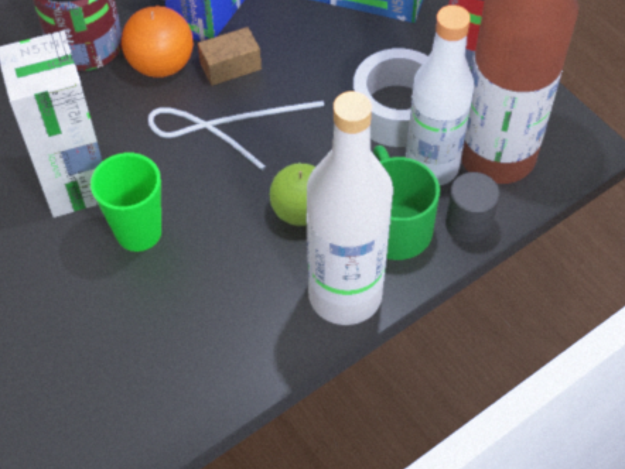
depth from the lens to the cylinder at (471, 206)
I'd estimate 110.6cm.
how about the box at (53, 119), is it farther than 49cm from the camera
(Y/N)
Y.
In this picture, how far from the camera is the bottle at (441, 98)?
I'd estimate 107.4cm.
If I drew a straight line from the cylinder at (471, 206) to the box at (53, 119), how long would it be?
About 42.2cm, straight-line.
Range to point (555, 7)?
The depth is 99.0cm.
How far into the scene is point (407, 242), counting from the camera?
Approximately 111.7cm.
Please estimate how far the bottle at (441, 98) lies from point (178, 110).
It comes to 32.9cm.
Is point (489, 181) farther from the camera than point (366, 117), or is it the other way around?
Farther: point (489, 181)
